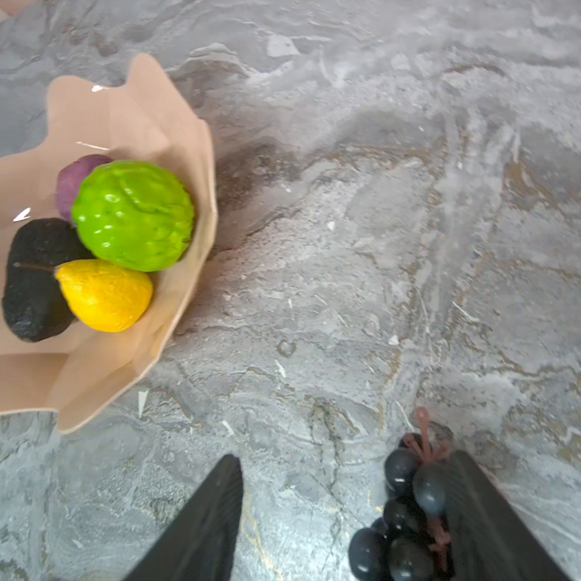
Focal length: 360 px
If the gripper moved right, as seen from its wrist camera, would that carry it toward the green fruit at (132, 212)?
No

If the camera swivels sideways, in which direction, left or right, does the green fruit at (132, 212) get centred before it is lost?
Left

